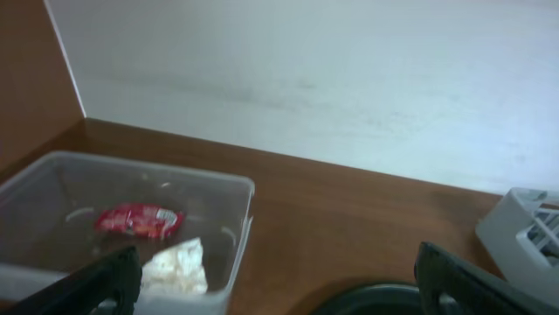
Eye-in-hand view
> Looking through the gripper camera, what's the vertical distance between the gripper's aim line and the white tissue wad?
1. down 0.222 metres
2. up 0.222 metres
1.
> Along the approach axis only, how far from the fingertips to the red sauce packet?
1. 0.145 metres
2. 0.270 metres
2.
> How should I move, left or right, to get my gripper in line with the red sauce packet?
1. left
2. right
1.
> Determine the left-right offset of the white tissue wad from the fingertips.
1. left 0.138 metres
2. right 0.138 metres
1.
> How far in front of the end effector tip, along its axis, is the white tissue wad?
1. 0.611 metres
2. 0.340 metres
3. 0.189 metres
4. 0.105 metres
3.
